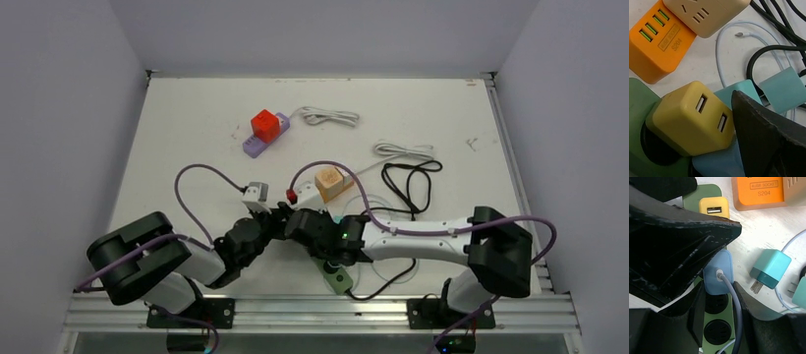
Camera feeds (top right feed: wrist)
Prompt: Looking at the yellow USB plug at x=690, y=116, how wide is it? Use centimeters.
Response: 4.9

Prompt: From the camera, how far is the yellow USB plug at x=690, y=116? Use centimeters.
Response: 12.5

